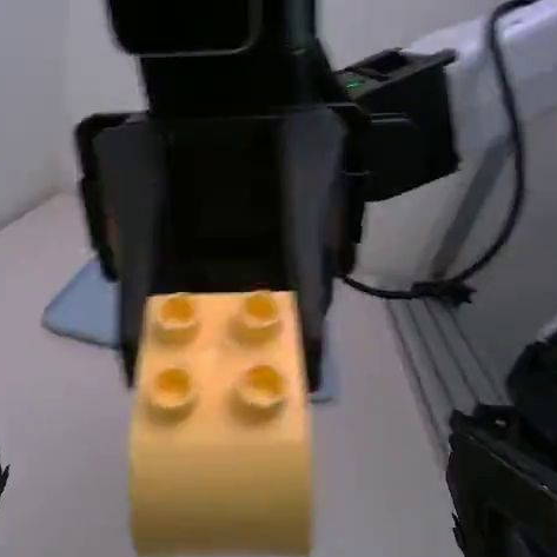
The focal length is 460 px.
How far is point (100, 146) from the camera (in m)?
0.133
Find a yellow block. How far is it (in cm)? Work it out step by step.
Location: (221, 482)
Edges: (131, 425), (309, 424)
Span in the image = √((309 − 131)² + (425 − 424)²) = 178 px
Physical span ≈ 3.1 cm
Distance from the camera = focal length × physical span ÷ span in the image = 460 × 3.1 ÷ 178 = 8.0 cm
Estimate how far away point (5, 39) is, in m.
0.665
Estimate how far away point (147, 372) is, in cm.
8.5
